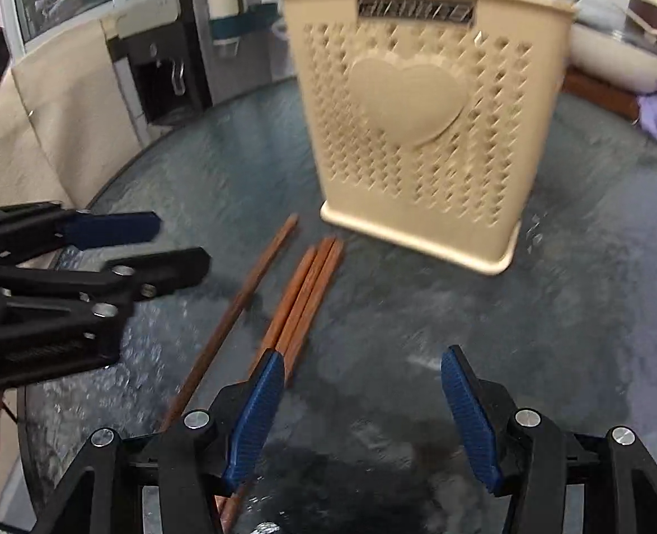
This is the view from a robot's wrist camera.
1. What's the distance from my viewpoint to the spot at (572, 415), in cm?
About 12.7 centimetres
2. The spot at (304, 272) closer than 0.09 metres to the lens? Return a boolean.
False
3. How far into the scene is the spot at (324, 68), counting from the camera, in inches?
About 6.1 inches
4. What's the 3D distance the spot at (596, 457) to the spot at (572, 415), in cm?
About 9.6 centimetres
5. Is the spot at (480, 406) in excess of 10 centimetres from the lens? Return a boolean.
False
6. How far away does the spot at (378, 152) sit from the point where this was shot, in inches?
About 7.0 inches
